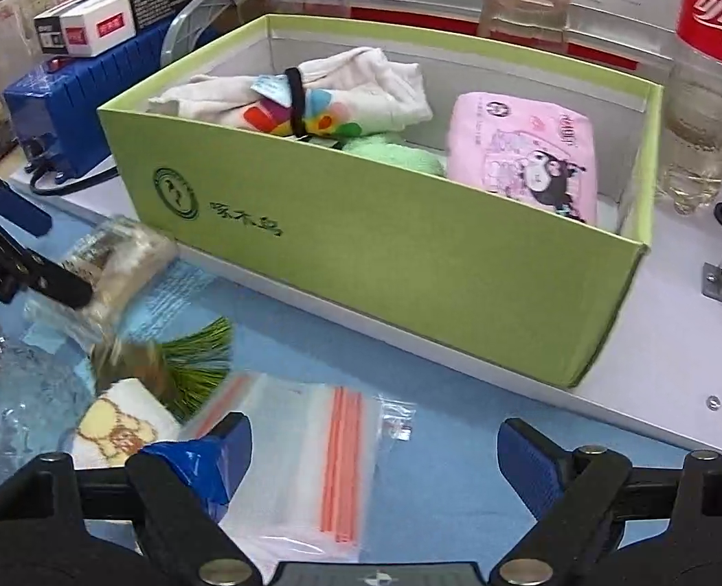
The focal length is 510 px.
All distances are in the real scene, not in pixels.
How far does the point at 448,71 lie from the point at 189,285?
0.204 metres

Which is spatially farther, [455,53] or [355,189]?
[455,53]

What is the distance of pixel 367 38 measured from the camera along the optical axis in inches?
12.07

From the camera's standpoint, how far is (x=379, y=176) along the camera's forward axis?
0.183 meters

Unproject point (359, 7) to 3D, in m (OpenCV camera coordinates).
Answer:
(-0.003, -0.230, 0.366)

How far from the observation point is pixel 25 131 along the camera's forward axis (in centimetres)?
35.8

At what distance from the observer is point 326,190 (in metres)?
0.202

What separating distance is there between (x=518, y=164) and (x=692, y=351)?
5.19 inches

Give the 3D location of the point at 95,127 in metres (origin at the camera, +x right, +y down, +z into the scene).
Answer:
(-0.214, -0.132, 0.357)

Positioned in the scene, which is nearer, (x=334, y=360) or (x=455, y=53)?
(x=334, y=360)

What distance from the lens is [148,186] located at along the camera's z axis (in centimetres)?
27.1

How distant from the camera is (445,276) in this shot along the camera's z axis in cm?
20.1

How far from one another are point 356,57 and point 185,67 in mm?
108

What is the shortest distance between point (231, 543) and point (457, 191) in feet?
0.449

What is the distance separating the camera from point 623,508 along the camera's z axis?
7.2 cm

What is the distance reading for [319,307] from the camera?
262 mm

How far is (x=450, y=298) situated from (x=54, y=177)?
13.73 inches

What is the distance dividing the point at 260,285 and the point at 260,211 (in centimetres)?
5.4

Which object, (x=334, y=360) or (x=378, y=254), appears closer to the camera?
(x=378, y=254)

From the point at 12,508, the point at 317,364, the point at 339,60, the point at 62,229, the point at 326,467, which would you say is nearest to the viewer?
the point at 12,508

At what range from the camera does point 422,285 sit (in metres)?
0.212

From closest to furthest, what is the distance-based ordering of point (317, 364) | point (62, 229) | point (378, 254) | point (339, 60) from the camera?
point (378, 254) < point (317, 364) < point (339, 60) < point (62, 229)

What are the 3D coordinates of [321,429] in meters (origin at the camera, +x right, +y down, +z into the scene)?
(-0.016, 0.053, 0.193)
